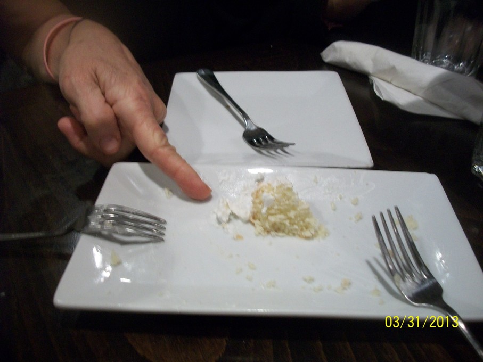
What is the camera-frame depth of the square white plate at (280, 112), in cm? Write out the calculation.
Edge pixels: (165, 118), (357, 118)
True span parallel to the image plane ~ 20.1 cm
Span in pixels = 357 - 165 = 192 px
Focal length ~ 450 px
Depth = focal length * true span / span in pixels = 450 * 20.1 / 192 = 47.1 cm
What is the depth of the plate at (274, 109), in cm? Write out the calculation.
Edge pixels: (165, 117), (358, 121)
True span parallel to the image plane ~ 20.2 cm
Span in pixels = sqrt((358 - 165)**2 + (121 - 117)**2) = 193 px
Depth = focal length * true span / span in pixels = 450 * 20.2 / 193 = 47.1 cm
